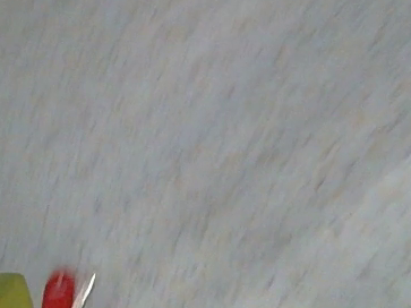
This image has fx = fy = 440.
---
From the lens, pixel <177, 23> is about 31.7 cm away.
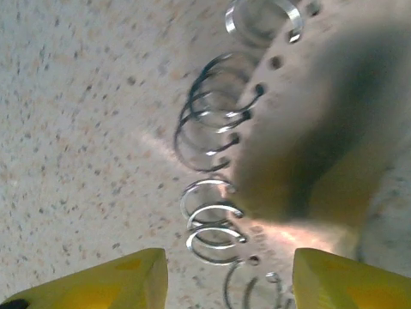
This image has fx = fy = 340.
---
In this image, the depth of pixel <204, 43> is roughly 12.0 cm.
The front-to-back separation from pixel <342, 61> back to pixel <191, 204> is 3.6 cm.
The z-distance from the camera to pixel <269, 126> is 11.6 cm.
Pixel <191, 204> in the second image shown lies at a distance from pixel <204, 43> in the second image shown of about 6.3 cm.
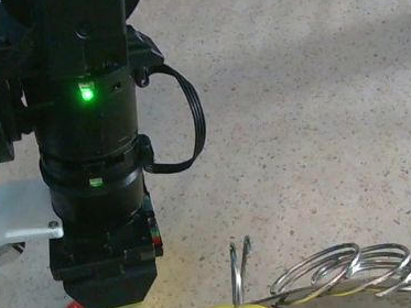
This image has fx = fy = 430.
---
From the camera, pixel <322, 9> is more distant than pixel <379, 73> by 8.6 cm.
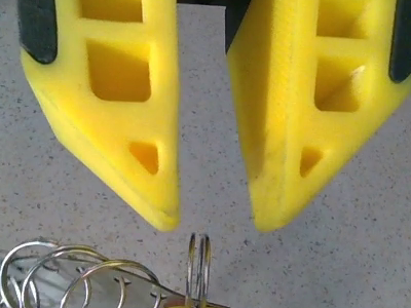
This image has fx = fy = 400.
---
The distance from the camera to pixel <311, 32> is 7.4 cm.
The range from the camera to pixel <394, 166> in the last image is 47.9 cm.
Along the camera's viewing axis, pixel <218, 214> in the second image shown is 13.4 cm out.
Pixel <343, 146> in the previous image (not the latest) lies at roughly 36.0 cm from the camera.
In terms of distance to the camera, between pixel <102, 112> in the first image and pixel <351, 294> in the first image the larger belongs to pixel <102, 112> in the first image.
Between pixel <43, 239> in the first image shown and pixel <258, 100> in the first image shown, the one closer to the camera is pixel <258, 100> in the first image shown.
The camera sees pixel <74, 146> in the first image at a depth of 32.0 cm.
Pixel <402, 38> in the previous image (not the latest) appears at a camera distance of 41.4 cm.
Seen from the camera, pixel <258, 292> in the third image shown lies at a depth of 30.8 cm.
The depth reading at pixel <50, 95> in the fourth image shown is 6.6 cm.
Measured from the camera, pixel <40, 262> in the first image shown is 29.6 cm away.
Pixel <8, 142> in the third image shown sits 21.3 cm from the camera.
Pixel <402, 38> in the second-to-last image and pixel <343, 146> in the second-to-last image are 14.2 cm apart.
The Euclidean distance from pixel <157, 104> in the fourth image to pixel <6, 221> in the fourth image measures 26.3 cm.
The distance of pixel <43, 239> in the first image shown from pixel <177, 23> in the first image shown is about 17.3 cm.
